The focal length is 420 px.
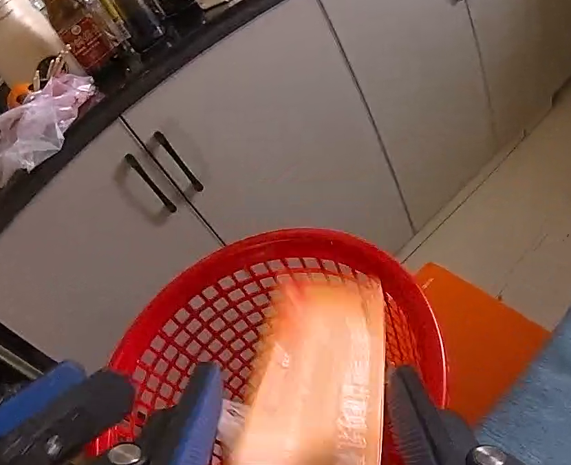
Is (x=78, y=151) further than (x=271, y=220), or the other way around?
(x=271, y=220)

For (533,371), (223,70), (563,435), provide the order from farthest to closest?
1. (223,70)
2. (533,371)
3. (563,435)

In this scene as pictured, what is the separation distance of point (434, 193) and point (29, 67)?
38.78 inches

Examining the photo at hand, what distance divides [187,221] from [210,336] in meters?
0.455

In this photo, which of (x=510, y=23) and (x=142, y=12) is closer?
(x=142, y=12)

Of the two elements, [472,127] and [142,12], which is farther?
[472,127]

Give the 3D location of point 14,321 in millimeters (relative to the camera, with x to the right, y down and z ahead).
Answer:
(-466, 142, 604)

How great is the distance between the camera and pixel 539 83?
1.113 metres

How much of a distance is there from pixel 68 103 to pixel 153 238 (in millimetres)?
268

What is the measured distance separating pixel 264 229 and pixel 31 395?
654 mm

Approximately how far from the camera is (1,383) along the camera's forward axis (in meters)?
0.654

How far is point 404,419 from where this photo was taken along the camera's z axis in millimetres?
94

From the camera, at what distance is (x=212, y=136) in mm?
675

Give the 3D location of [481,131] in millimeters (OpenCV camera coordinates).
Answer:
(535, -285, 1050)

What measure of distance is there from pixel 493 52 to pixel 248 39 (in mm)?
695

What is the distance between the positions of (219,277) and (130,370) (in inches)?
3.35

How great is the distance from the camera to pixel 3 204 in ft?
1.731

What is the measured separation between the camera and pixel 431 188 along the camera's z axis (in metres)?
1.027

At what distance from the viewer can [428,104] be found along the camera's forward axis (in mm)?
896

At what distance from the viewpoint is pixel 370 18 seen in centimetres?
72.7

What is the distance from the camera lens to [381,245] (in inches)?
40.00

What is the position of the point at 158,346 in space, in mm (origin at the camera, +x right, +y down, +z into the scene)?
(-87, 76, 269)

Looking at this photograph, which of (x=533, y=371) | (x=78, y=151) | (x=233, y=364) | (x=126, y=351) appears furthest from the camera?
(x=78, y=151)
